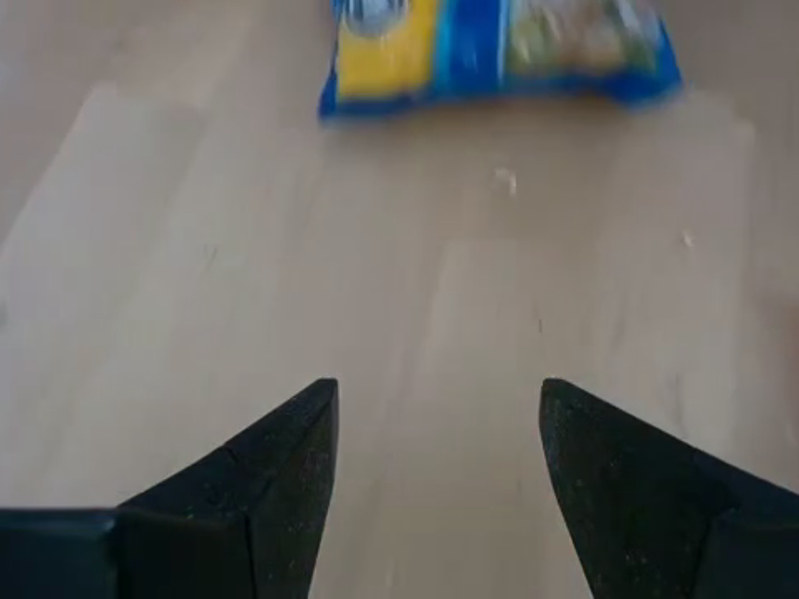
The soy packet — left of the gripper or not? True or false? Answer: False.
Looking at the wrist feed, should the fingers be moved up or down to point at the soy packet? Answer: Up.
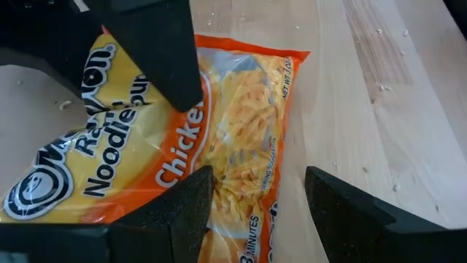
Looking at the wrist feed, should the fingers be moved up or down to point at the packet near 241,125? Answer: Up.
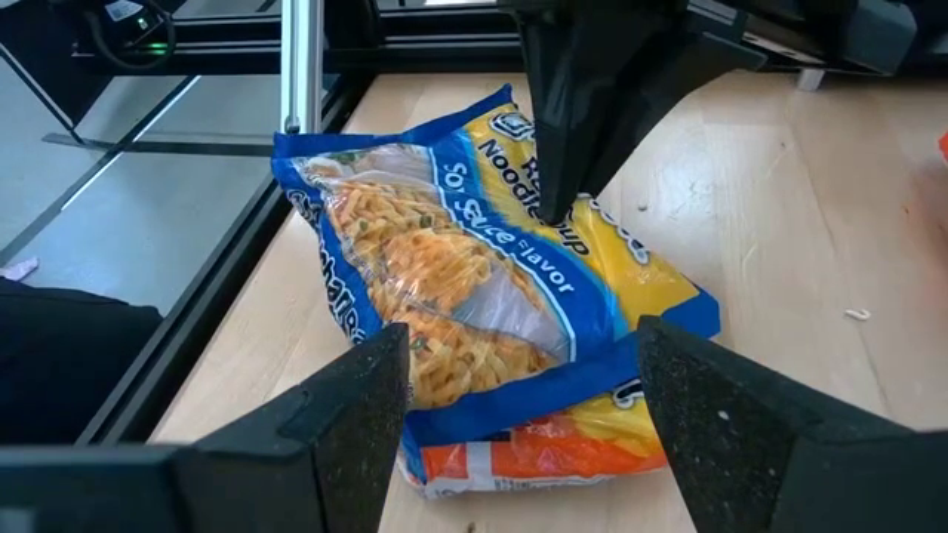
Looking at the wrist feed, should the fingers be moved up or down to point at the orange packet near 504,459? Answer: Down.
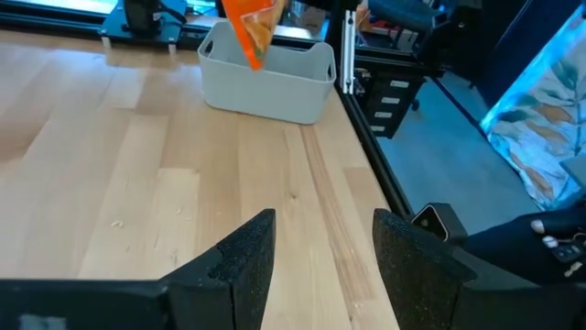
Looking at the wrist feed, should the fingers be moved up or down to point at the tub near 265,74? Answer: Up.
